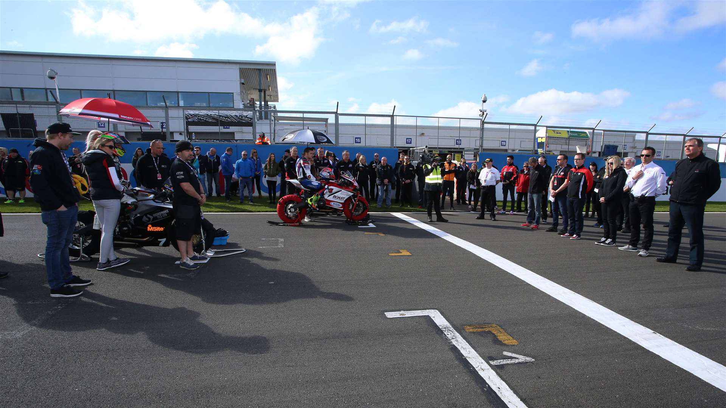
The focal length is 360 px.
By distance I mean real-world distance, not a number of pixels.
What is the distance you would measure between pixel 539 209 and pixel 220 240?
7.61 metres

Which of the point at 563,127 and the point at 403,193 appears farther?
the point at 563,127

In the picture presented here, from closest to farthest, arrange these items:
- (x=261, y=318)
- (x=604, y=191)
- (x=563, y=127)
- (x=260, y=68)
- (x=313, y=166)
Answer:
1. (x=261, y=318)
2. (x=604, y=191)
3. (x=313, y=166)
4. (x=563, y=127)
5. (x=260, y=68)

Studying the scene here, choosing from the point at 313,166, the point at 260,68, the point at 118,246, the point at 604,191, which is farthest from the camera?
the point at 260,68

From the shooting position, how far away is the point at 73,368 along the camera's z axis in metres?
2.80

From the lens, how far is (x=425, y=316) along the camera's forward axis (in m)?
3.81

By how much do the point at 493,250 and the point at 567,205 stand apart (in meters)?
2.92

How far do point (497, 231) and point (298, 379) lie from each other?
7.21 metres

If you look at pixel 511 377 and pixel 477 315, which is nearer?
pixel 511 377

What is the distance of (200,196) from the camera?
5164 millimetres

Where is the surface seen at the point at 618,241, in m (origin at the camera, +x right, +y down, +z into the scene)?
(5.58, 0.82, 7.95)

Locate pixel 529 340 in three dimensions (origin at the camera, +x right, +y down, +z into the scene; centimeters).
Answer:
(152, 125, 333)

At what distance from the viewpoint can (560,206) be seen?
865 centimetres

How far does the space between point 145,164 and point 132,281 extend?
4.07 metres

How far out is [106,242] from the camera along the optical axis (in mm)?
5207

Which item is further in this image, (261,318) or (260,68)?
(260,68)

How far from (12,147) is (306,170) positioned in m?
12.3

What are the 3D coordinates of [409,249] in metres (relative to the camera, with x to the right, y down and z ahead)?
(0.86, 0.85, 6.74)

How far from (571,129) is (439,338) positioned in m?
18.3

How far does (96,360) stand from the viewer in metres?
2.92

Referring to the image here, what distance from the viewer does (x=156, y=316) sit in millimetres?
3760

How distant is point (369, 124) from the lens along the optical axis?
15.5m

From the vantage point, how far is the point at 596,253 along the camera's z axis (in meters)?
6.83
